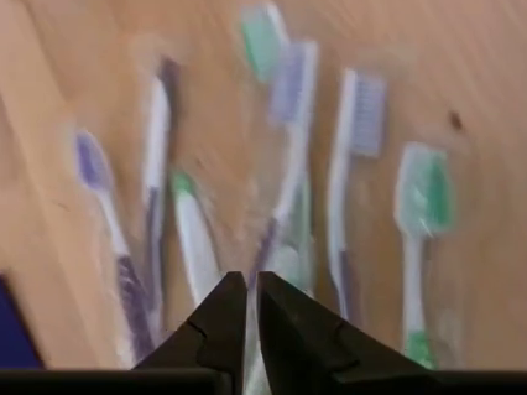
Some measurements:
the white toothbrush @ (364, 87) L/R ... right
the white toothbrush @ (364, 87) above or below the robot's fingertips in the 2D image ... above
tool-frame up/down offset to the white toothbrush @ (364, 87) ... 0.049 meters up
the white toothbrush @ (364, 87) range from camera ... 0.146 meters
